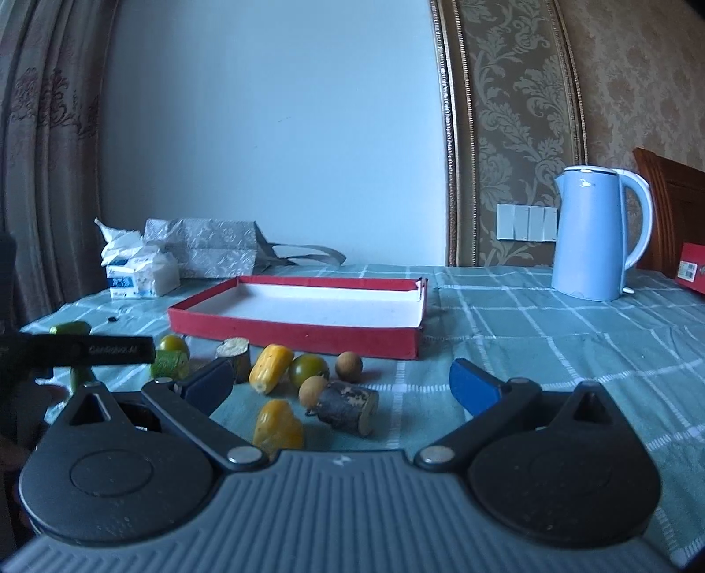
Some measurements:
- The surface at 392,35 from the surface at 196,272, distance?
- 32.3 inches
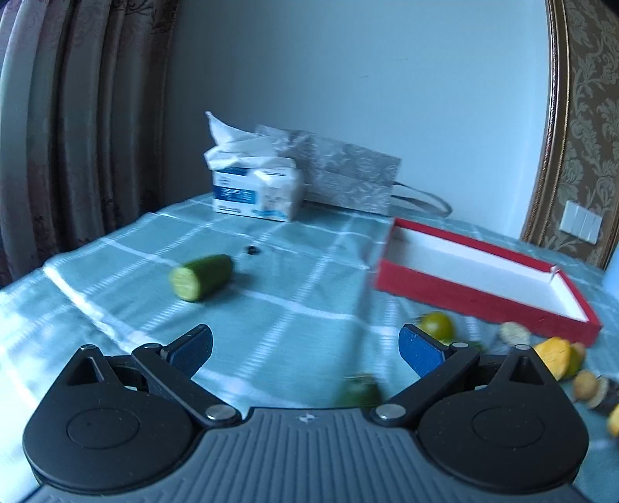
- The surface at 523,241 from the surface at 228,293, distance?
- 28.2 inches
